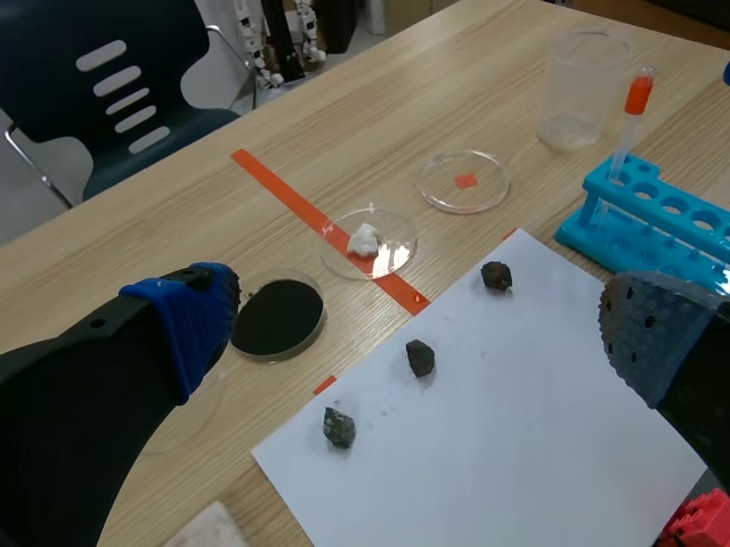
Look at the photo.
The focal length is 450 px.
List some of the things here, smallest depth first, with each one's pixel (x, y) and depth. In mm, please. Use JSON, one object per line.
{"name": "dark rock", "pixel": [338, 427], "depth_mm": 302}
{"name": "white paper sheet", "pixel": [485, 419], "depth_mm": 312}
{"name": "dark rock", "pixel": [421, 358], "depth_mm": 330}
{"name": "petri dish", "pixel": [185, 423], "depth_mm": 336}
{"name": "dark rock", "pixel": [494, 275], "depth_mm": 367}
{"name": "blue test tube rack", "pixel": [641, 221], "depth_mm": 374}
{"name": "petri dish", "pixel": [282, 313], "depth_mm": 384}
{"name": "clear plastic beaker", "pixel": [586, 66], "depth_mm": 408}
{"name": "white cotton piece", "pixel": [365, 243], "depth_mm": 409}
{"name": "petri dish", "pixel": [398, 243], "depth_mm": 422}
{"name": "red plastic block", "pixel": [467, 180], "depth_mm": 464}
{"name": "petri dish", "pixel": [454, 181], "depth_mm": 465}
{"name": "black chair", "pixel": [103, 74], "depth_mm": 933}

